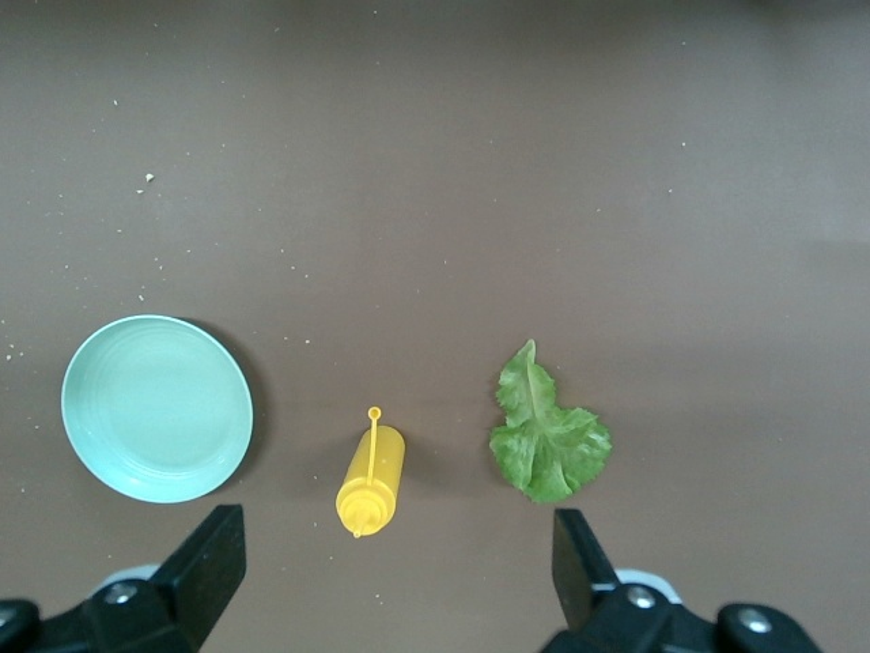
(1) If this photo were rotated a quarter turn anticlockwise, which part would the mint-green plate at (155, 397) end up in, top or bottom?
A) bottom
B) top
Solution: A
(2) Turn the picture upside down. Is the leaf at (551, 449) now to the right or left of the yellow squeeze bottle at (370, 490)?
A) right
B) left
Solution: B
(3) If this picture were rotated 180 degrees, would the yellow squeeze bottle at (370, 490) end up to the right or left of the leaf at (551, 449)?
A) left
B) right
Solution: B
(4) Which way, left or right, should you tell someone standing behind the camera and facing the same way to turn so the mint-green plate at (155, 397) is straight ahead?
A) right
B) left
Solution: B
